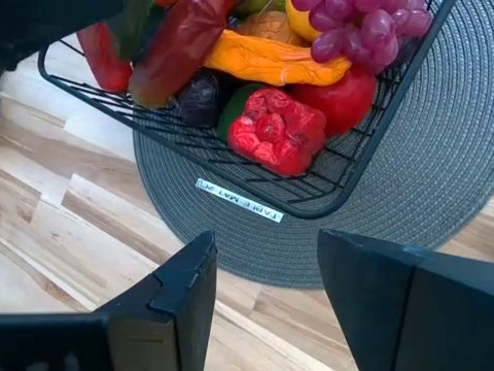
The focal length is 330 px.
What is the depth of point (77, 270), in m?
0.396
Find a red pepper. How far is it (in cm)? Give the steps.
Location: (276, 137)
Edge pixels: (243, 113), (317, 152)
Size in pixels = √((317 − 243)² + (152 − 113)²) = 84 px
Real size ≈ 6.6 cm
Depth = focal length × real size ÷ size in pixels = 330 × 6.6 ÷ 84 = 25.9 cm
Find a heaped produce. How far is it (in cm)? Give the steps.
Location: (191, 27)
Edge pixels: (156, 33), (201, 62)
Size in pixels = √((201 − 156)² + (62 − 33)²) = 54 px
Real size ≈ 4.1 cm
Depth = focal length × real size ÷ size in pixels = 330 × 4.1 ÷ 54 = 25.1 cm
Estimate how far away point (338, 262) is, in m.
0.087
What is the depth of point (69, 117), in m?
0.440
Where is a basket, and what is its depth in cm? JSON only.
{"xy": [310, 195], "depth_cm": 30.5}
